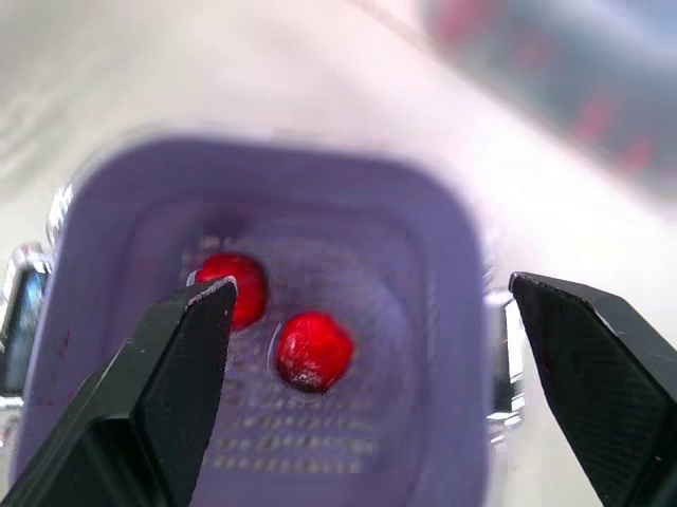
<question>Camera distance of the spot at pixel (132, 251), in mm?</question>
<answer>159 mm.</answer>
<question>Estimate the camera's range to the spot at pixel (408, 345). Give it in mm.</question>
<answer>183 mm.</answer>
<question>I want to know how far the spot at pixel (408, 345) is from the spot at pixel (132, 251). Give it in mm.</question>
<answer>120 mm.</answer>
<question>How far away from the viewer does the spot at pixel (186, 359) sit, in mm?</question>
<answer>69 mm.</answer>
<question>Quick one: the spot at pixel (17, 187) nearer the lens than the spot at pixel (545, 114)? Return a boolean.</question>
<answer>True</answer>
